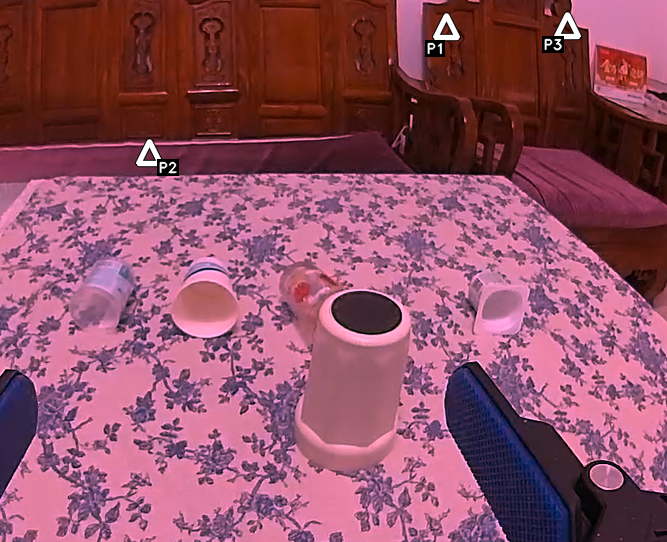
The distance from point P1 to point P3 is 52 cm.
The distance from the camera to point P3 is 162 cm.
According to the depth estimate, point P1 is 157 cm from the camera.
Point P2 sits 136 cm from the camera.
